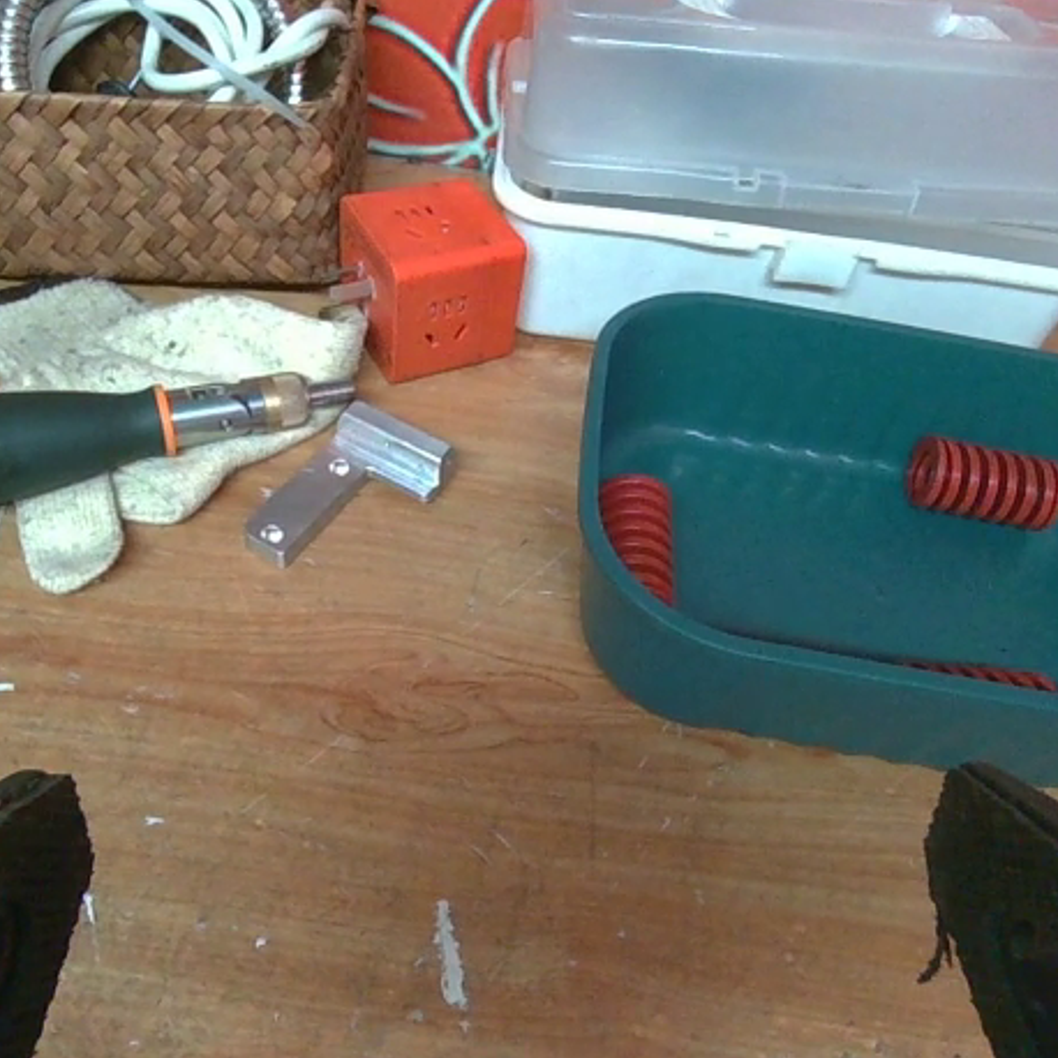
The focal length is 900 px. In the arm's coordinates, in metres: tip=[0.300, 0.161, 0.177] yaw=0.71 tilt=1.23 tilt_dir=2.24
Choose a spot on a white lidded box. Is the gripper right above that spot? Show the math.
White lidded box: at (853, 137)
Where the gripper would land: below the image
Gap right in the image ≈ 0.137 m
Gap up in the image ≈ 0.298 m
Image right, in the arm's axes = (cos(yaw), sin(yaw)) = (cos(0.71), sin(0.71)) = (0.758, 0.652)
Image up, in the arm's axes = (-sin(yaw), cos(yaw)) = (-0.652, 0.758)
Move = gap right * image right + gap up * image up = 0.137 * (0.758, 0.652) + 0.298 * (-0.652, 0.758) = (-0.090, 0.315) m
Target = tip + move = (0.300, 0.161) + (-0.090, 0.315) = (0.210, 0.476) m
Distance to move = sqrt((-0.090)^2 + 0.315^2) = 0.328 m
Lined up (within 0.02 m)? 0.328 >= 0.02, so no
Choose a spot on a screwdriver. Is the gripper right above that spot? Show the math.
Screwdriver: at (21, 442)
Where the gripper would land: below the image
Gap right in the image ≈ -0.149 m
Gap up in the image ≈ 0.175 m
Image right, in the arm's axes = (cos(yaw), sin(yaw)) = (cos(0.71), sin(0.71)) = (0.758, 0.652)
Image up, in the arm's axes = (-sin(yaw), cos(yaw)) = (-0.652, 0.758)
Move = gap right * image right + gap up * image up = -0.149 * (0.758, 0.652) + 0.175 * (-0.652, 0.758) = (-0.227, 0.036) m
Target = tip + move = (0.300, 0.161) + (-0.227, 0.036) = (0.073, 0.197) m
Distance to move = sqrt((-0.227)^2 + 0.036^2) = 0.230 m
Lined up (within 0.02 m)? 0.230 >= 0.02, so no
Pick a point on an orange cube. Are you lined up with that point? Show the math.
Orange cube: at (430, 276)
Where the gripper would land: below the image
Gap right in the image ≈ -0.020 m
Gap up in the image ≈ 0.262 m
Image right, in the arm's axes = (cos(yaw), sin(yaw)) = (cos(0.71), sin(0.71)) = (0.758, 0.652)
Image up, in the arm's axes = (-sin(yaw), cos(yaw)) = (-0.652, 0.758)
Move = gap right * image right + gap up * image up = -0.020 * (0.758, 0.652) + 0.262 * (-0.652, 0.758) = (-0.186, 0.186) m
Target = tip + move = (0.300, 0.161) + (-0.186, 0.186) = (0.114, 0.347) m
Distance to move = sqrt((-0.186)^2 + 0.186^2) = 0.263 m
Lined up (within 0.02 m)? 0.263 >= 0.02, so no
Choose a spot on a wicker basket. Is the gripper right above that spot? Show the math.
Wicker basket: at (45, 148)
Where the gripper would land: below the image
Gap right in the image ≈ -0.176 m
Gap up in the image ≈ 0.299 m
Image right, in the arm's axes = (cos(yaw), sin(yaw)) = (cos(0.71), sin(0.71)) = (0.758, 0.652)
Image up, in the arm's axes = (-sin(yaw), cos(yaw)) = (-0.652, 0.758)
Move = gap right * image right + gap up * image up = -0.176 * (0.758, 0.652) + 0.299 * (-0.652, 0.758) = (-0.328, 0.112) m
Target = tip + move = (0.300, 0.161) + (-0.328, 0.112) = (-0.028, 0.273) m
Distance to move = sqrt((-0.328)^2 + 0.112^2) = 0.347 m
Lined up (within 0.02 m)? 0.347 >= 0.02, so no
